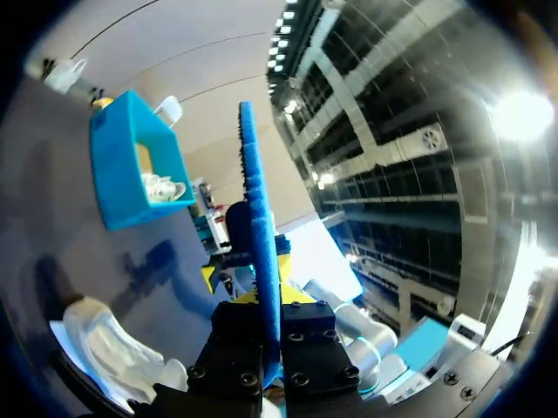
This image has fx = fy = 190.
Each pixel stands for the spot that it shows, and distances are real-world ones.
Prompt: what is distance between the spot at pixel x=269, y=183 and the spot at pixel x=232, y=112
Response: Straight line: 114cm.

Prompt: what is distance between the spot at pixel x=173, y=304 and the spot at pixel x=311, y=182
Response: Straight line: 777cm.

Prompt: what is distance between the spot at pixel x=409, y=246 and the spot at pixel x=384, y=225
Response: Straight line: 115cm.

